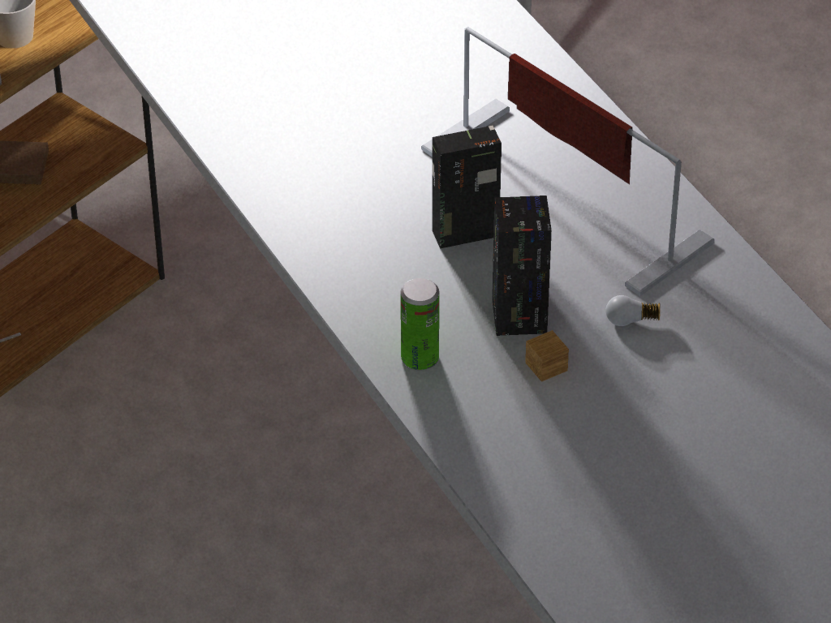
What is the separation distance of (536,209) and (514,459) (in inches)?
13.66

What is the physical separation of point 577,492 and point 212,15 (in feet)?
3.818

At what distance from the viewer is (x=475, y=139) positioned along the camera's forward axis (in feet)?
12.733

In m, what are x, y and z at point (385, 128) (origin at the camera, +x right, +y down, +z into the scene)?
(-0.045, -0.280, 4.178)

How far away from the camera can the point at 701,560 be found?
3555 mm

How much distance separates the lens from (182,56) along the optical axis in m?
4.306

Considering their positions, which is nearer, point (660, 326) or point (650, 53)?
point (660, 326)

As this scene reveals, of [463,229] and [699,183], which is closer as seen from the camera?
[463,229]

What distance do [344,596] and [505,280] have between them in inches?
40.63

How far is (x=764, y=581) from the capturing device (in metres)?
3.530

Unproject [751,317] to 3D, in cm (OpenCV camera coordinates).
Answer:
(47.7, 0.9, 388.0)

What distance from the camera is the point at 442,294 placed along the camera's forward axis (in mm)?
3916

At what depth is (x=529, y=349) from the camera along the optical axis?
149.05 inches

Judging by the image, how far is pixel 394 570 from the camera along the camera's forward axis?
15.333 feet

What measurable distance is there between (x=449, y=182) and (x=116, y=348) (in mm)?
1334

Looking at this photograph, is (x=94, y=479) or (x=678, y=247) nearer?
(x=678, y=247)

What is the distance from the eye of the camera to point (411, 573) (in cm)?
466.8
